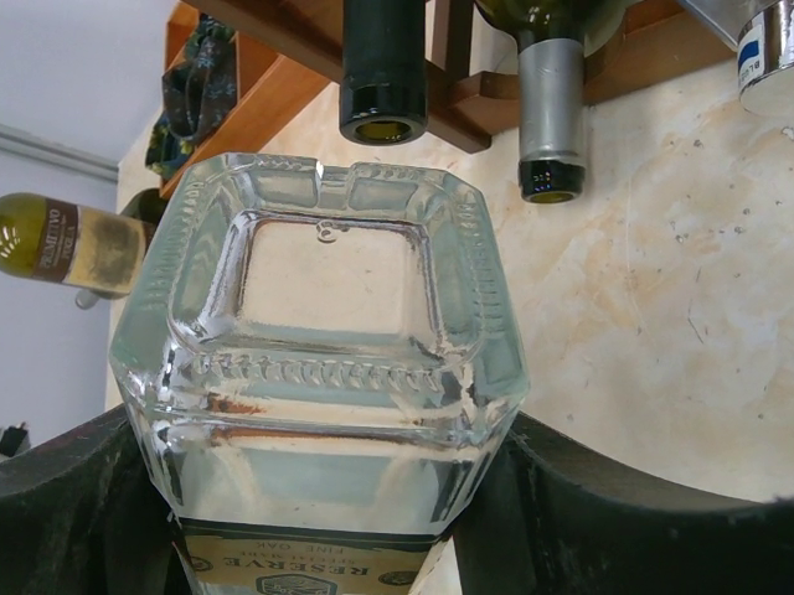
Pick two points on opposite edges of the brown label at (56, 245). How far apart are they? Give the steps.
Actual size ~ 6.8 cm
Endpoints: (50, 280), (65, 202)
Size in the image = sqrt((65 - 50)**2 + (280 - 202)**2) = 79 px
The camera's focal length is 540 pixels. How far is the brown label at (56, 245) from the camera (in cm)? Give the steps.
Depth = focal length * actual size / size in the image = 540 * 6.8 / 79 = 46.5 cm
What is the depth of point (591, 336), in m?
0.251
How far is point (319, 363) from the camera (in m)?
0.077
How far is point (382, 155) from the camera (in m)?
0.387
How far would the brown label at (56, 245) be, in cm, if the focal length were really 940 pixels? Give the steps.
Depth = focal length * actual size / size in the image = 940 * 6.8 / 79 = 80.9 cm
